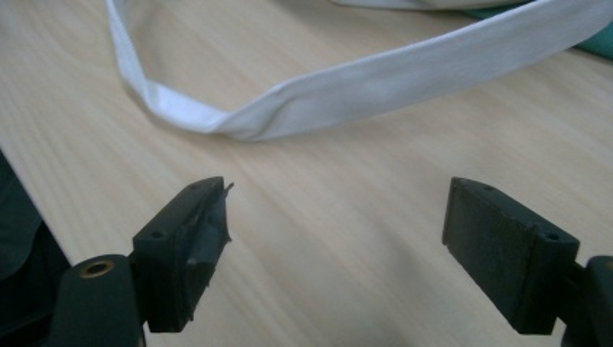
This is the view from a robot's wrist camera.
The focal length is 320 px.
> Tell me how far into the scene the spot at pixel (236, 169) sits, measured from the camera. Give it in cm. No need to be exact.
14 cm.
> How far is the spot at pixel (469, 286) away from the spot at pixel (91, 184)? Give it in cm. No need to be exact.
16 cm.
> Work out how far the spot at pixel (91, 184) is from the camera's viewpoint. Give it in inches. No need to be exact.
5 in.
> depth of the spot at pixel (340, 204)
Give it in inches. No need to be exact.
5 in.
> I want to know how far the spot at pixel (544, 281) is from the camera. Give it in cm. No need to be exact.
6 cm.
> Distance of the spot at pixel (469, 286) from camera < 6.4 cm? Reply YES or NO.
NO.
